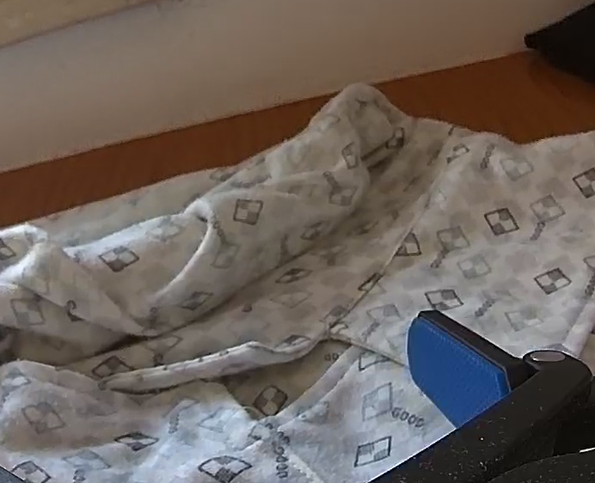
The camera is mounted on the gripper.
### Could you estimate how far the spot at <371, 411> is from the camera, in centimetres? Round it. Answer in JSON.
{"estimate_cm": 17}

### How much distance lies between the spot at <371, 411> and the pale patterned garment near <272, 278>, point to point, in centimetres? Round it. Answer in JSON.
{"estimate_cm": 7}

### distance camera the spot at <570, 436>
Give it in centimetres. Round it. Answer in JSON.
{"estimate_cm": 8}

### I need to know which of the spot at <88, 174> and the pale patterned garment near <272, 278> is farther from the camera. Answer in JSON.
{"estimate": "spot at <88, 174>"}

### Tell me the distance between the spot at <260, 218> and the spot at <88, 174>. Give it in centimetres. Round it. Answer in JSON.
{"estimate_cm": 18}

